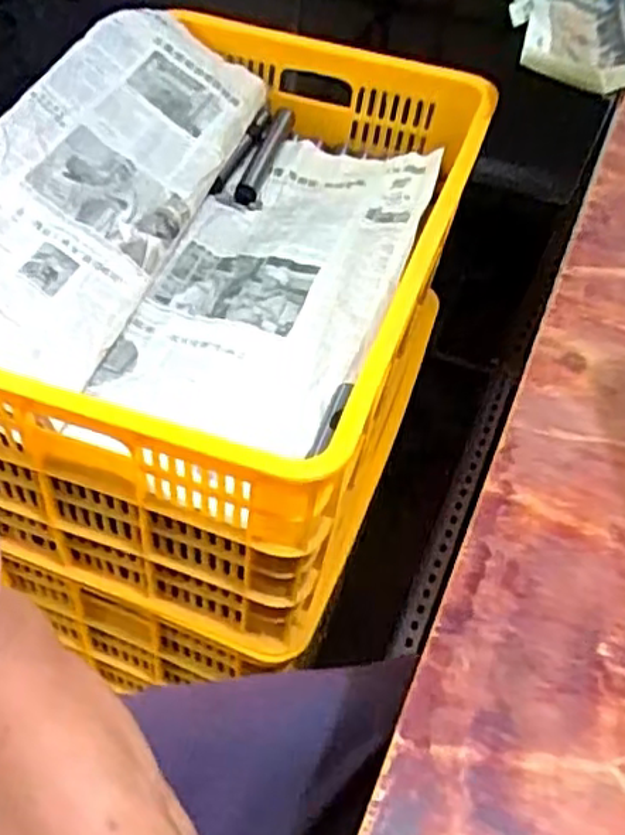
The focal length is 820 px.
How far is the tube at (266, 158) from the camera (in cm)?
101.7
